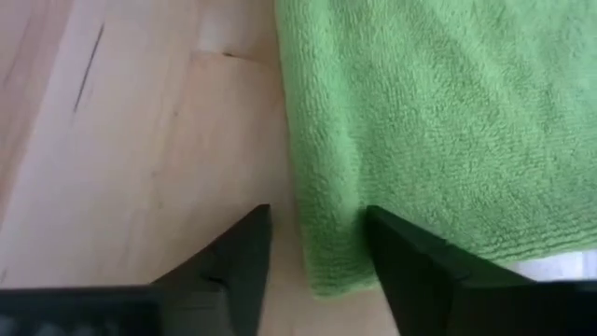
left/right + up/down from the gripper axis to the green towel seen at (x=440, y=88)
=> right by 4.7 centimetres / up by 4.3 centimetres
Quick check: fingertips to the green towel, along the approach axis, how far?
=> 2.8 centimetres
